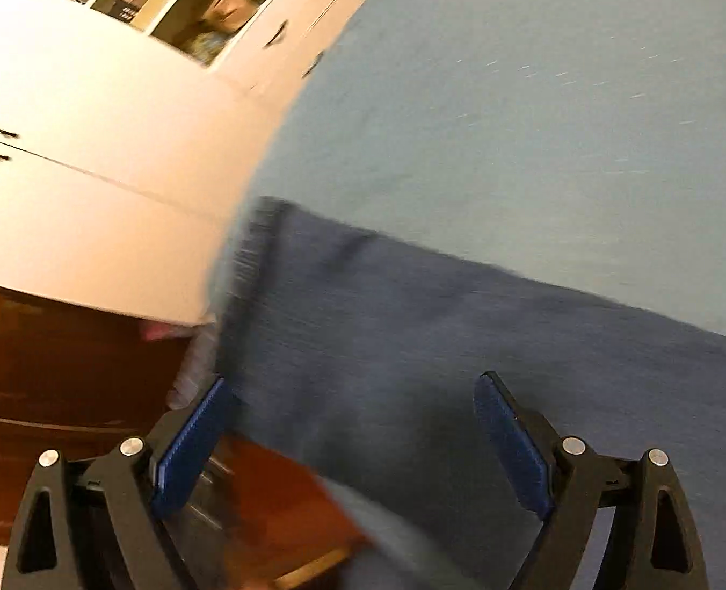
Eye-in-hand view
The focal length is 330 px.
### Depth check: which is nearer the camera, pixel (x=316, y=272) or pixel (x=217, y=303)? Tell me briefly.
Pixel (x=316, y=272) sits closer.

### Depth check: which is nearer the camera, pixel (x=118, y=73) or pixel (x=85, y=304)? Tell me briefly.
Pixel (x=118, y=73) sits closer.

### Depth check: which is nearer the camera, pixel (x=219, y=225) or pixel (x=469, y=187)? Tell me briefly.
Pixel (x=469, y=187) sits closer.

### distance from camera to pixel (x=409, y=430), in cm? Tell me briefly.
I'd estimate 18.5 cm.

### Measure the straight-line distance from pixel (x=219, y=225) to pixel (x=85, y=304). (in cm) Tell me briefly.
61.3 cm

